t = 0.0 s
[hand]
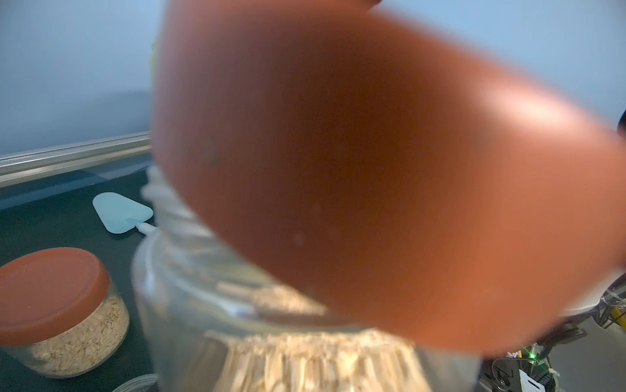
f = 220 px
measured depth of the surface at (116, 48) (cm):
36.4
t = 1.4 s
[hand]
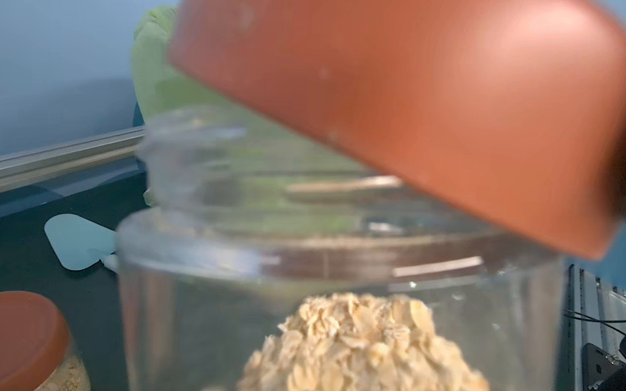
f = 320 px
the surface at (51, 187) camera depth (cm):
47.3
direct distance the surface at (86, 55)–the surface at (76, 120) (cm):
8.5
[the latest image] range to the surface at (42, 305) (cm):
24.2
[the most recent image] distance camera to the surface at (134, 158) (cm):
55.1
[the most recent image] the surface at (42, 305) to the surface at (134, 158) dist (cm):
34.9
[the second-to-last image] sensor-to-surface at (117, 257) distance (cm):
32.6
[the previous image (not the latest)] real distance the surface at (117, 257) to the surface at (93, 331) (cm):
16.8
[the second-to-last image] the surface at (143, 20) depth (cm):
37.6
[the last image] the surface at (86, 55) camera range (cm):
45.2
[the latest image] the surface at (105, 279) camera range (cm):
38.9
